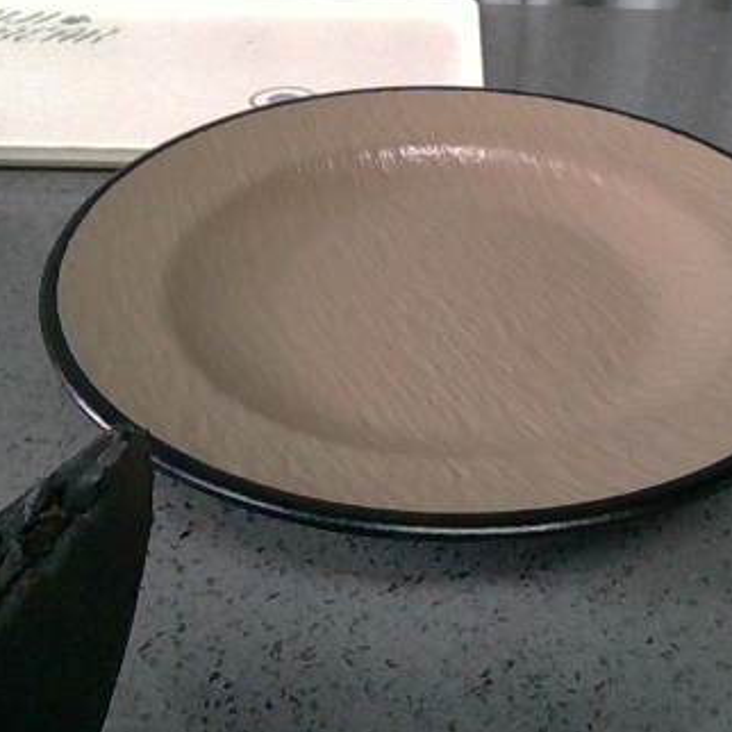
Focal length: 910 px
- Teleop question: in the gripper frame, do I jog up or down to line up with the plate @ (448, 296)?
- Down
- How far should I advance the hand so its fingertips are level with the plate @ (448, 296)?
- Approx. 17 centimeters
